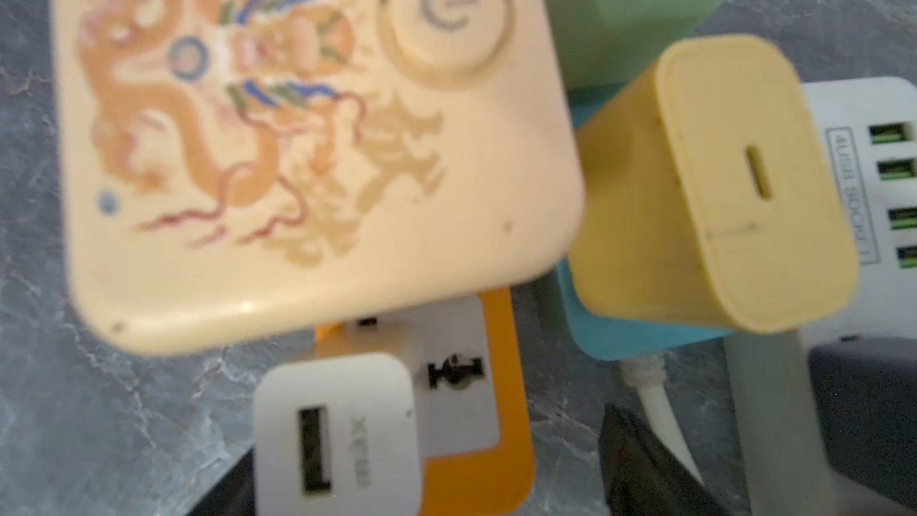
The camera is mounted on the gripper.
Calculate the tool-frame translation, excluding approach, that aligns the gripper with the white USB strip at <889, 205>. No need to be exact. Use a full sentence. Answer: Aiming the tool tip at the white USB strip at <889, 205> without moving forward requires 11 cm right and 4 cm up.
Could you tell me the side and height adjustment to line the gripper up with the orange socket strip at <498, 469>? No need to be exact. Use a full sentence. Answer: Before approaching the orange socket strip at <498, 469>, the arm must first move 1 cm right and 0 cm down.
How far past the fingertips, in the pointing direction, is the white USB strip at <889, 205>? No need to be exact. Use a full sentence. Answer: Only counting the approach direction, the white USB strip at <889, 205> is forward of the fingertip plane by 3 cm.
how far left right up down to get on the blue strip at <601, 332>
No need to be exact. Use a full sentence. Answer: In the plane normal to the approach direction, the tool must move to align with the blue strip at <601, 332> by 4 cm right and 2 cm up.
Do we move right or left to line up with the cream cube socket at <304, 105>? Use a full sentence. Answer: Relative to the gripper, the cream cube socket at <304, 105> is on the left.
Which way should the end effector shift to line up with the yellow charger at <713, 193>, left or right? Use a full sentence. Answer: The yellow charger at <713, 193> is positioned to the gripper's right.
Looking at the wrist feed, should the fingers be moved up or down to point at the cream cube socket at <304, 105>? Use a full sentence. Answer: To point straight at the cream cube socket at <304, 105>, the robot's hand shifts in its camera picture up.
